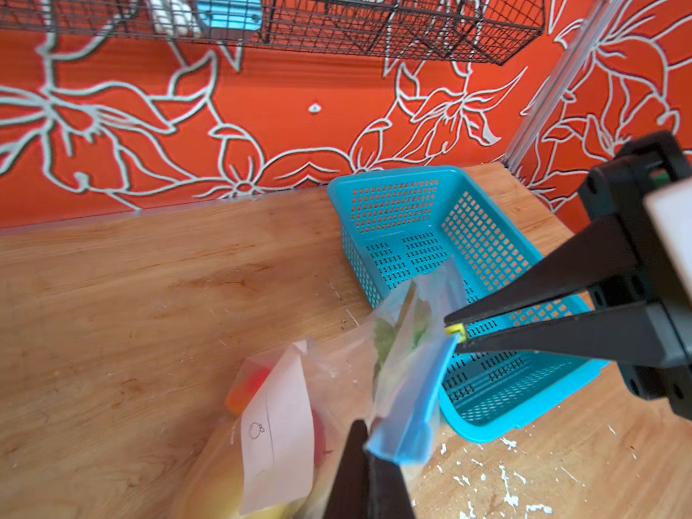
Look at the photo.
In this picture, how far from the camera is the spot at (477, 167) (mm)? About 777 mm.
In this picture, how far from the camera is the spot at (468, 117) (mm)? About 689 mm.
between the spot at (620, 123) and the spot at (287, 248) which is further from camera The spot at (620, 123).
Which one's nearer, the spot at (65, 348) or the spot at (622, 238)? The spot at (622, 238).
how far between the spot at (620, 123) and the spot at (622, 238)
In mm, please. About 743 mm.
